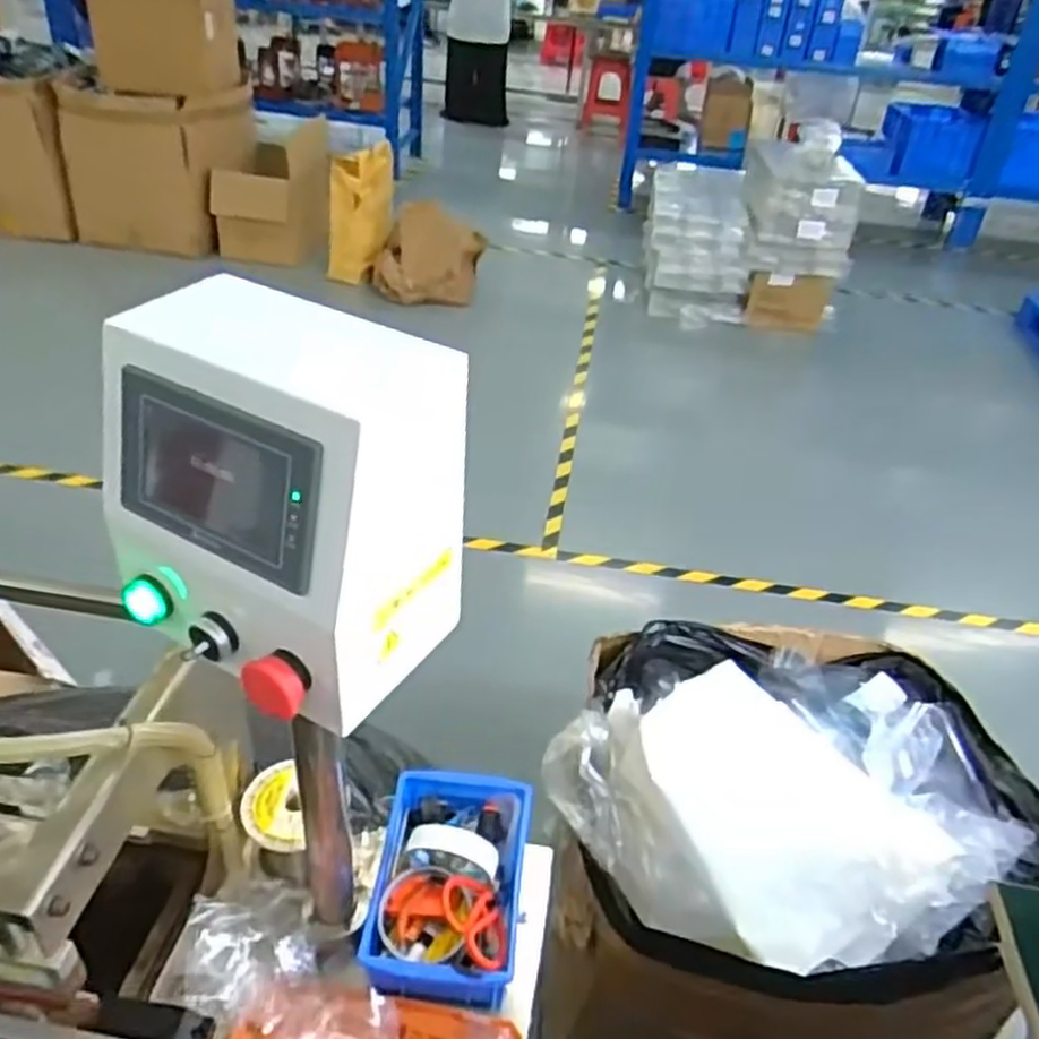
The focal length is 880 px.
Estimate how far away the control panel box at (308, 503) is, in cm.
52.1
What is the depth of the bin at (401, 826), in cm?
84.0
